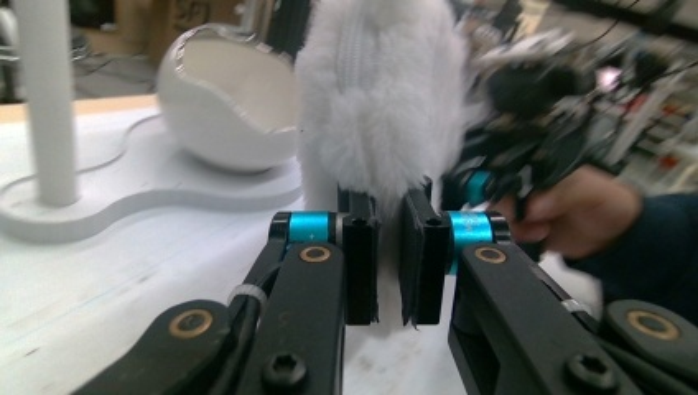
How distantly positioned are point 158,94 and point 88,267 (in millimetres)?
145

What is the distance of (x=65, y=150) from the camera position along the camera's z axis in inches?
8.06

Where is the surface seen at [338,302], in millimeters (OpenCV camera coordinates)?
(-2, 18, 62)

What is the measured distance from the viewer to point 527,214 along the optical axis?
0.759 feet

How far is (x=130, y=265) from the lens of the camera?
21.2 centimetres

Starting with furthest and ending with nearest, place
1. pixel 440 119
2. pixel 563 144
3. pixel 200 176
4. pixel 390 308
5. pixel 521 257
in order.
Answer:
pixel 200 176
pixel 563 144
pixel 440 119
pixel 390 308
pixel 521 257

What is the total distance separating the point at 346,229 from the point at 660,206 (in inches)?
10.84

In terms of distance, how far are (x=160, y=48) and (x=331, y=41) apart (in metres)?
2.67

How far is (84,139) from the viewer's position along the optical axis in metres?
0.29

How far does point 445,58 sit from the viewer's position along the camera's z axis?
14.8 cm

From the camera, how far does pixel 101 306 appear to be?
18.4 cm

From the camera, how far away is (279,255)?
85 mm

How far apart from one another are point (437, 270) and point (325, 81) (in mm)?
72

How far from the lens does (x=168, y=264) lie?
0.730ft

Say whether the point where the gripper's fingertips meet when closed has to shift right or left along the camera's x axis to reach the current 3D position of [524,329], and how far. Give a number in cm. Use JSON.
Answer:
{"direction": "right", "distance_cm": 1.7}

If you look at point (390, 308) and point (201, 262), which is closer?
point (390, 308)

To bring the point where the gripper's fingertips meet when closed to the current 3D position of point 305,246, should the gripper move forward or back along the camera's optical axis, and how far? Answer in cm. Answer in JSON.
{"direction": "back", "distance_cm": 3.5}

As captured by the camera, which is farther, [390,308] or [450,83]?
[450,83]

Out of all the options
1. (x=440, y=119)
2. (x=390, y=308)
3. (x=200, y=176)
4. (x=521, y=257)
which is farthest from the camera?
(x=200, y=176)

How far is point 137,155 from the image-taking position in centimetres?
29.0

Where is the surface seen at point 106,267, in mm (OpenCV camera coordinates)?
(-141, 40, 205)

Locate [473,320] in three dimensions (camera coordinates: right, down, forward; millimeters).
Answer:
(26, 26, 75)

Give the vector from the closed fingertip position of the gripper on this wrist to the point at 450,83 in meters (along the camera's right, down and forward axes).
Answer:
(0.032, -0.055, 0.035)

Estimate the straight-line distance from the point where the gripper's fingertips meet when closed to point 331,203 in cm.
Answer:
1.8

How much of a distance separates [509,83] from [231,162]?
0.21m

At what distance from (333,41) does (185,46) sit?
0.670 feet

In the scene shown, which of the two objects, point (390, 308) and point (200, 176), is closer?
point (390, 308)
